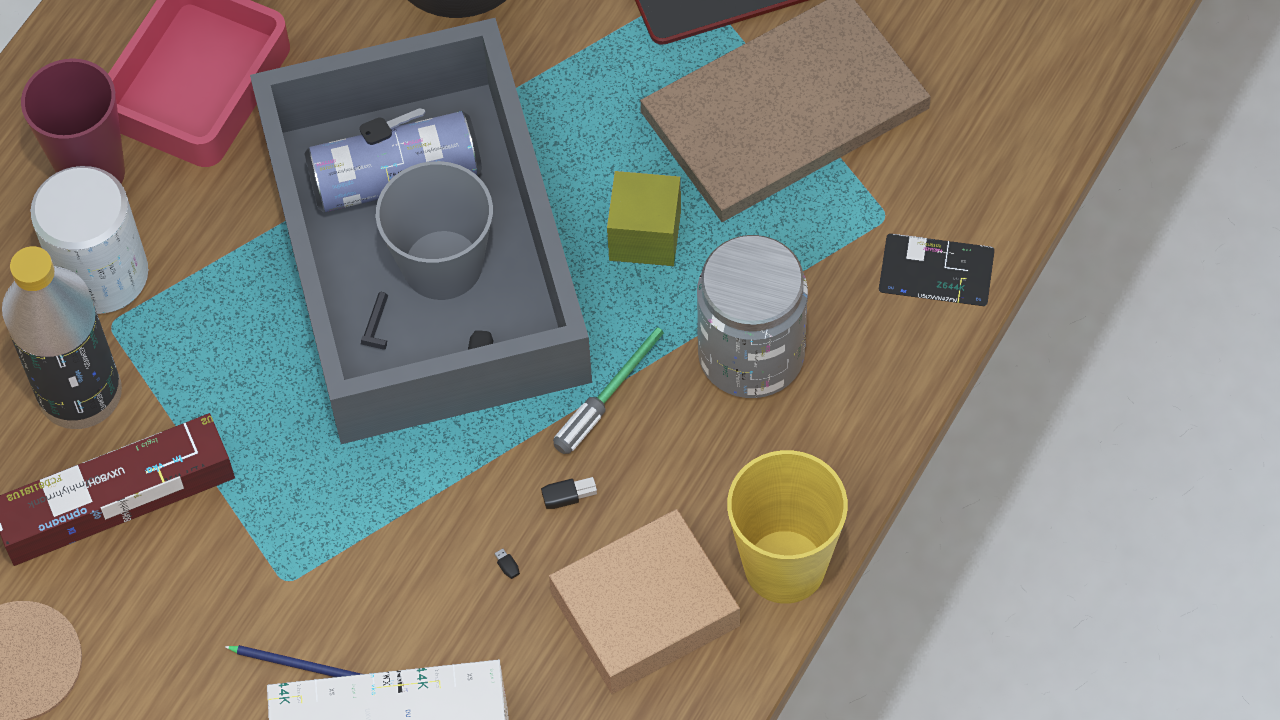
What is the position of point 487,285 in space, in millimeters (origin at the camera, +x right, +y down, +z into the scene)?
(-120, -59, 2562)

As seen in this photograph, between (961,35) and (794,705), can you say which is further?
(794,705)

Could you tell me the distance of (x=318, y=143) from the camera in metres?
2.627

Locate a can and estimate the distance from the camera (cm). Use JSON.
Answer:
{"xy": [92, 234], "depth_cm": 246.9}

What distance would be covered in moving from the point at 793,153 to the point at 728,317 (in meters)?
0.232

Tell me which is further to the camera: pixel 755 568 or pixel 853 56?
pixel 853 56

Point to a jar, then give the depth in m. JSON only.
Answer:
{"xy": [751, 316], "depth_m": 2.409}

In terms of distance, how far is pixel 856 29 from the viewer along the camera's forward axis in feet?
8.680

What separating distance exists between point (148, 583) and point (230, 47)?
1.575 ft

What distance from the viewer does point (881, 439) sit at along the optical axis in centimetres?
249.5

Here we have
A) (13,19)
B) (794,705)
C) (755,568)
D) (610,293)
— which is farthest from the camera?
(13,19)

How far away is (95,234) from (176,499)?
0.211m

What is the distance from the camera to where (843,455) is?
8.166 feet

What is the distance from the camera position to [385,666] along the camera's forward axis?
7.929 feet

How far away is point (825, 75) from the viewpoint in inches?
103.37

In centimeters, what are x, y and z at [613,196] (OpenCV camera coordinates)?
(-2.1, -12.8, 254.1)

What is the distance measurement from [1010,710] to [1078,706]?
0.066 m

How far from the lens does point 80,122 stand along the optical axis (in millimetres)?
2602

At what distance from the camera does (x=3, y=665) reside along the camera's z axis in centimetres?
242.0
